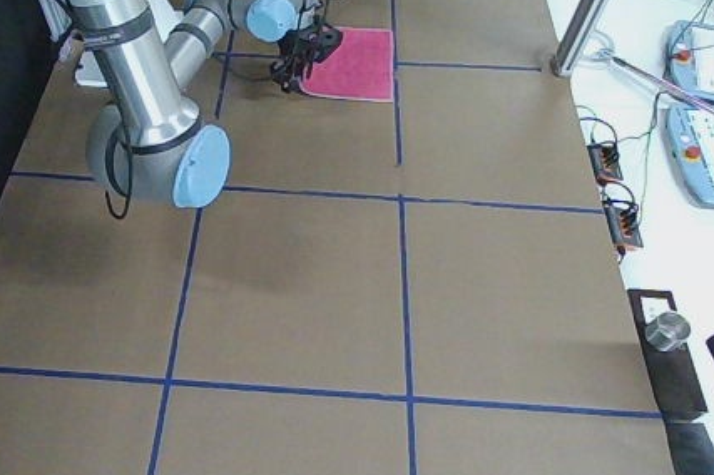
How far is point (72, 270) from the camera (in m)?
1.145
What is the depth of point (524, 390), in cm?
101.4
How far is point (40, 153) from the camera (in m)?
1.298
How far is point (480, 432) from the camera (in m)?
0.978
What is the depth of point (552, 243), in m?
1.177
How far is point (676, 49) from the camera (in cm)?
161.0
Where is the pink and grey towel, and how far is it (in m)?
(360, 66), 1.448 m
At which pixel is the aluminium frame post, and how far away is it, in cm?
(594, 0), 126.3 cm
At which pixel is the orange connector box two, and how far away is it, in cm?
(621, 214), 129.2 cm
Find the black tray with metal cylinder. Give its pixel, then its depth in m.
(674, 373), 1.067 m
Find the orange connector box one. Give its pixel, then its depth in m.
(606, 159), 1.371 m
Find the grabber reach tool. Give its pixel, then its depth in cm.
(597, 47), 163.1 cm
